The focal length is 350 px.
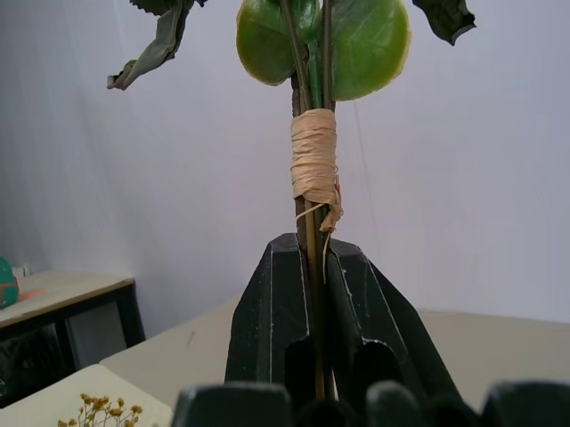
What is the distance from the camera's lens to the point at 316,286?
77 mm

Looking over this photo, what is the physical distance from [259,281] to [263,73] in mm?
66

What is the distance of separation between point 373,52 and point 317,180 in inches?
1.75

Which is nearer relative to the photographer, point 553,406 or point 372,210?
point 553,406

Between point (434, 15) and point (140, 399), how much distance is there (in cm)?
60.0

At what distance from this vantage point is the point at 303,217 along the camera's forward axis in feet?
0.279

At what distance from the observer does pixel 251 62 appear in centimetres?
10.6

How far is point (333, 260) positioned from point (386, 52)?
0.064 meters

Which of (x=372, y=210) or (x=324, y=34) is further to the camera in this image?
(x=372, y=210)

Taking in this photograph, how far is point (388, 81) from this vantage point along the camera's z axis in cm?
10.5

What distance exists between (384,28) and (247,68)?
41 millimetres

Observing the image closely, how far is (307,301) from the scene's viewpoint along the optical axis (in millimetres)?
64

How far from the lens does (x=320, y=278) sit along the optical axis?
0.078m

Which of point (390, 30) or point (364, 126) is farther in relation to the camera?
point (364, 126)

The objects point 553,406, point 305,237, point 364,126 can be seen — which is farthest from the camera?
point 364,126

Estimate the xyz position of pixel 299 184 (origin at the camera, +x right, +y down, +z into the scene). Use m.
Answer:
(0.005, -0.007, 0.088)

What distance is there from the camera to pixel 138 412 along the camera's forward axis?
1.605 feet

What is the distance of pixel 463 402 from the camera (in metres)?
0.051

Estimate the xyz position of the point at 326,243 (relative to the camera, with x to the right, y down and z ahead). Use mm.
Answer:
(11, 7, 82)

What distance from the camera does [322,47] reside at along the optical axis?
9.7 centimetres

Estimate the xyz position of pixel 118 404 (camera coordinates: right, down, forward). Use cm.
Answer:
(-24.1, 28.6, 51.8)

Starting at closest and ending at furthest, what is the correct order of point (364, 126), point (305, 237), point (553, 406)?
point (553, 406) < point (305, 237) < point (364, 126)

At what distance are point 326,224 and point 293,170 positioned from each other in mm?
19
